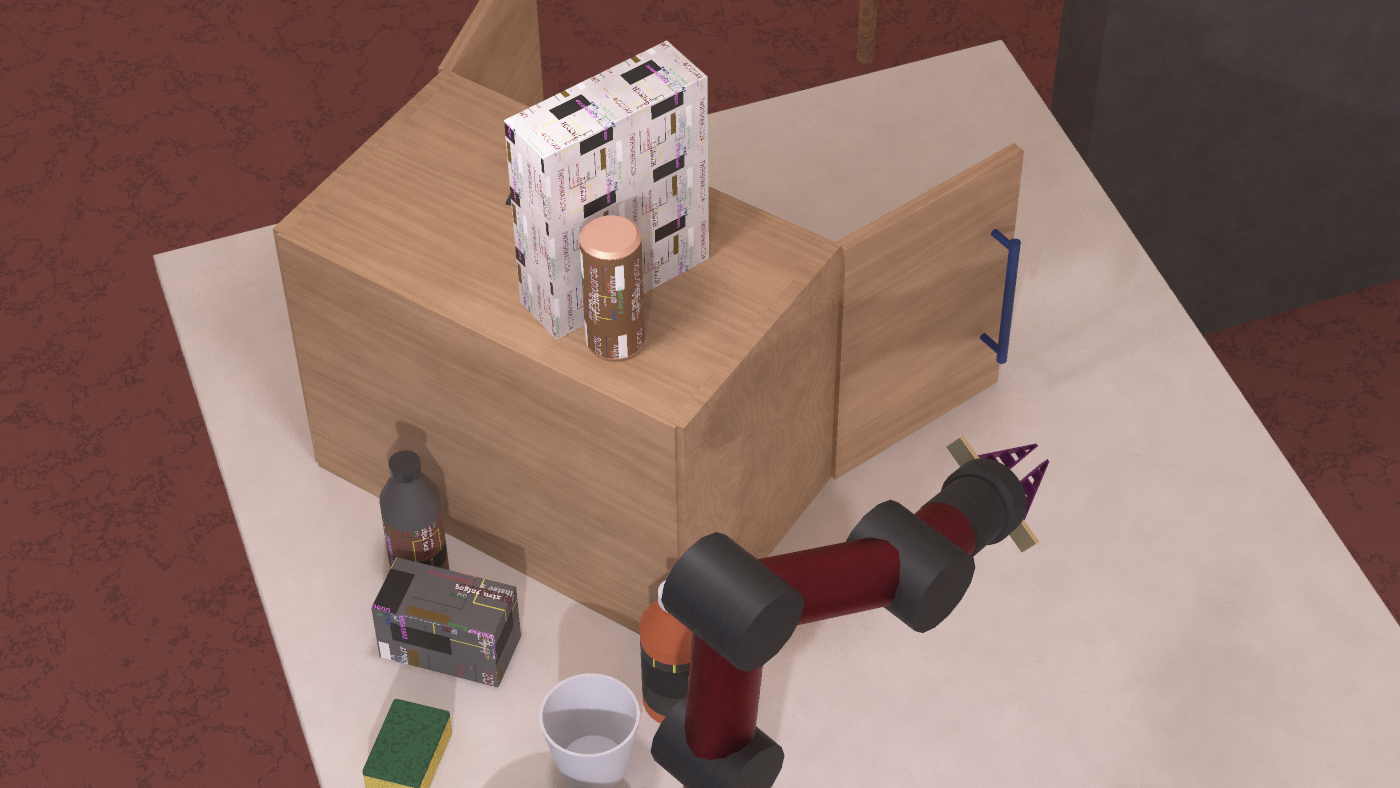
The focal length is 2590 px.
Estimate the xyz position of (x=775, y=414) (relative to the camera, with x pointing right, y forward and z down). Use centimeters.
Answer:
(7.1, 242.1, 1.9)

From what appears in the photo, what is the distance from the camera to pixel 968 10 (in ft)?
14.21

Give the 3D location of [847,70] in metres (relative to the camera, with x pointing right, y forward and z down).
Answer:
(0.241, 4.232, -0.528)

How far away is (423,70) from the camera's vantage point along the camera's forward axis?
4241 millimetres

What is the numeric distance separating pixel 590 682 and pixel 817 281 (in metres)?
0.42

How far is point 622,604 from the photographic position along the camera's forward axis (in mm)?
2488

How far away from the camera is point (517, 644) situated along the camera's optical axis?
8.201 ft

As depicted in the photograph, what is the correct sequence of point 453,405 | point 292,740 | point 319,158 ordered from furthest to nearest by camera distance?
point 319,158 > point 292,740 > point 453,405

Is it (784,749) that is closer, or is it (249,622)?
(784,749)

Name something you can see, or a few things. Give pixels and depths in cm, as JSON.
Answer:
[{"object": "bottle", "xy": [412, 513], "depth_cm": 244.9}, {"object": "sponge", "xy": [408, 746], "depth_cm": 238.3}]

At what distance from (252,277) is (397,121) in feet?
1.33

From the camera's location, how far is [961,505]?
2.20 metres

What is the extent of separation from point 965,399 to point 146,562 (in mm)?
1373

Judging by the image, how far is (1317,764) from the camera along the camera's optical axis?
2402mm

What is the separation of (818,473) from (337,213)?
550 millimetres

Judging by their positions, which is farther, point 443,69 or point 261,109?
point 261,109

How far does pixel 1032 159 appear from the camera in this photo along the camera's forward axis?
9.667 feet

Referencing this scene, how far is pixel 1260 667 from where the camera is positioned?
2475mm
